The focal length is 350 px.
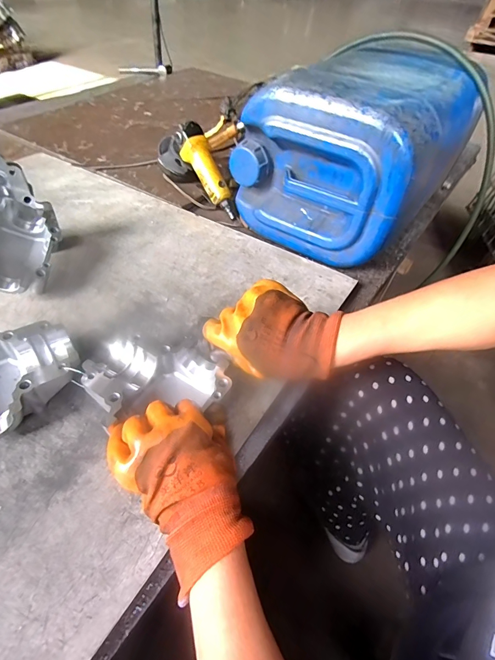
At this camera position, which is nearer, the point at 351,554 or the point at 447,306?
the point at 447,306

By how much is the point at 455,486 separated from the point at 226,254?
45.7 centimetres

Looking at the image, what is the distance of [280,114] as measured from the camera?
0.520 meters

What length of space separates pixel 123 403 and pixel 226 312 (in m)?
0.146

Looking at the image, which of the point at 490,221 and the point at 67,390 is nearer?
the point at 67,390

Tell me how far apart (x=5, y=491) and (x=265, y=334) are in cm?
29.5

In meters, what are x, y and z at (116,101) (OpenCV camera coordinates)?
(-0.404, -0.691, 1.085)

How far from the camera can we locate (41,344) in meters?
0.396

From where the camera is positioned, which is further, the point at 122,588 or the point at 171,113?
the point at 171,113

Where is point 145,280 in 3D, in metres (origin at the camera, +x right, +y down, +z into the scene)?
(-0.160, -0.075, 0.537)

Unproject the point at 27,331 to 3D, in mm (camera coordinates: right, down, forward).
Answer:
(-259, 2, 391)

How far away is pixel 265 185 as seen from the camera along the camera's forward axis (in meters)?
0.638

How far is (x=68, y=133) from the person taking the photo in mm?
894

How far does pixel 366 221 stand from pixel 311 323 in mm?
256

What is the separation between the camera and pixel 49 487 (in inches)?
12.40

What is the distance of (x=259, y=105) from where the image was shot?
0.532m

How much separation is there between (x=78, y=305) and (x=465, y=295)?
46.3 centimetres

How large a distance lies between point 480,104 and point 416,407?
0.563 meters

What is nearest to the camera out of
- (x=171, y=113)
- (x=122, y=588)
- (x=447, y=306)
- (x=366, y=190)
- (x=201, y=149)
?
(x=122, y=588)

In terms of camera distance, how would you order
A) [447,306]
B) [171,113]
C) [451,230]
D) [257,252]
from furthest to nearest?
[451,230] → [171,113] → [257,252] → [447,306]

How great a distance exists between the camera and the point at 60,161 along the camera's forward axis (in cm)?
79.7

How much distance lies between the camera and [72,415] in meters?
0.371

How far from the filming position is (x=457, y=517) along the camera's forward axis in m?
0.400
